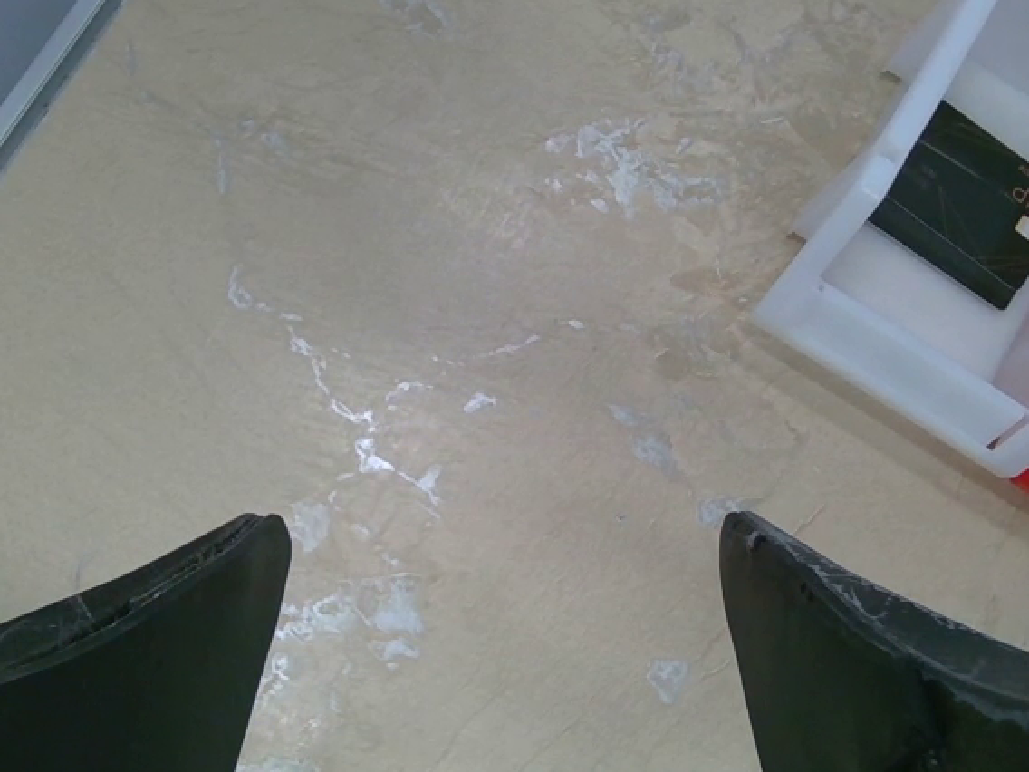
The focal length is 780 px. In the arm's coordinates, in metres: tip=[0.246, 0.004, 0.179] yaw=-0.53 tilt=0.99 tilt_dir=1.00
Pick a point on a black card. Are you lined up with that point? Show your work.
Black card: at (973, 209)
Where the gripper would land, going straight down: (490, 528)
Error right in the picture ~ 0.208 m
Error up in the picture ~ 0.138 m
Picture right, in the arm's axes = (cos(yaw), sin(yaw)) = (cos(-0.53), sin(-0.53)) = (0.863, -0.506)
Picture up, in the arm's axes = (-sin(yaw), cos(yaw)) = (0.506, 0.863)
Move = error right * picture right + error up * picture up = 0.208 * (0.863, -0.506) + 0.138 * (0.506, 0.863) = (0.249, 0.014) m
Goal = tip + move = (0.246, 0.004) + (0.249, 0.014) = (0.495, 0.018) m
Length of the move = sqrt(0.249**2 + 0.014**2) = 0.249 m
Lined up (within 0.02 m)? 0.249 >= 0.02, so no
